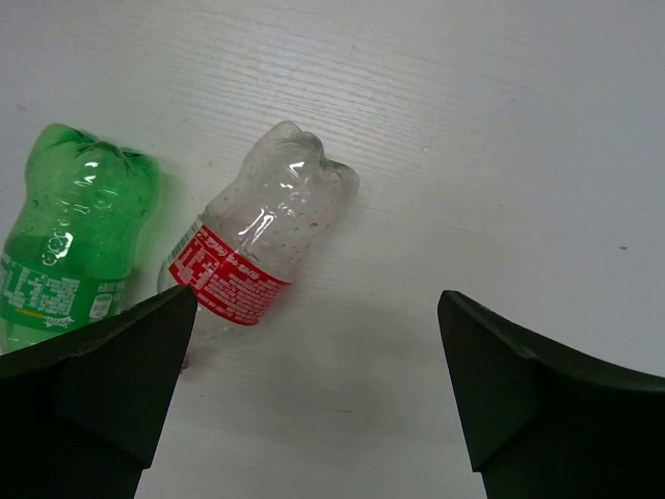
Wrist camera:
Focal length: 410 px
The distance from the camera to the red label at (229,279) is 198 mm.
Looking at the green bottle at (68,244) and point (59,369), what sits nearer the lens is point (59,369).
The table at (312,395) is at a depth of 267 mm.
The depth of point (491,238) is 259 mm.
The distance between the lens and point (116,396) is 99 mm.
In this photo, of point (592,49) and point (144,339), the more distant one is point (592,49).
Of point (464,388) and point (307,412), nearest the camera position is point (464,388).
